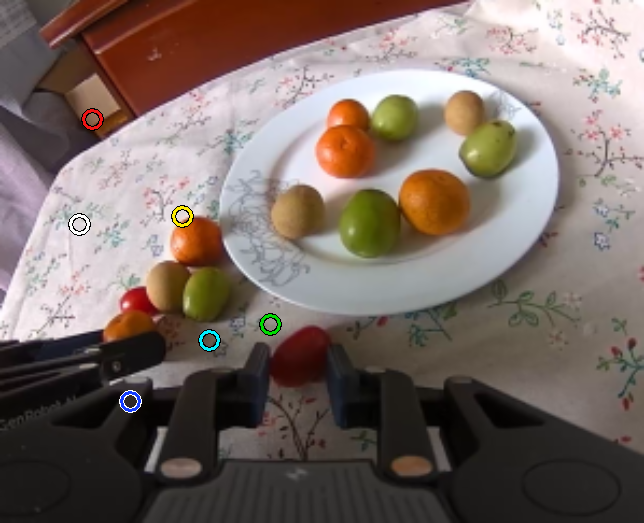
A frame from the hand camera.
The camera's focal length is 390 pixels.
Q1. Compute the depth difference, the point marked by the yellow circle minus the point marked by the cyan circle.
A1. About 7.0 centimeters further away.

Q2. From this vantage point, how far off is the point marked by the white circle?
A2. Maybe 32.7 centimeters.

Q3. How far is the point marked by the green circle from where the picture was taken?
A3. Around 19.9 centimeters.

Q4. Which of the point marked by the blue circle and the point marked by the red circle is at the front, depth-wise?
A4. Closer: the point marked by the blue circle

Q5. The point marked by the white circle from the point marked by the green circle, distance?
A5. roughly 25.2 centimeters

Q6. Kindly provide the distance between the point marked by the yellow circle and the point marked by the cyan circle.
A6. 11.1 centimeters or so.

